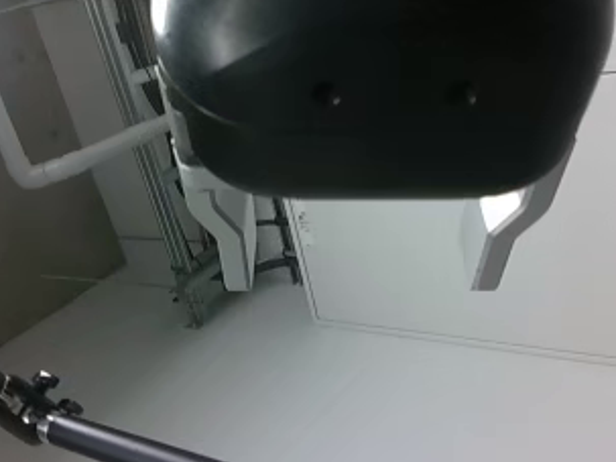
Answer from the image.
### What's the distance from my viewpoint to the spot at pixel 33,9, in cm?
Around 230.2 centimetres.

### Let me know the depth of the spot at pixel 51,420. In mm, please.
Depth: 572 millimetres.

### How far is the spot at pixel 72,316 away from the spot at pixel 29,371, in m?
Around 0.342 metres.

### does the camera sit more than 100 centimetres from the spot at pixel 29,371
yes

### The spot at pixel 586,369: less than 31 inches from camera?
no

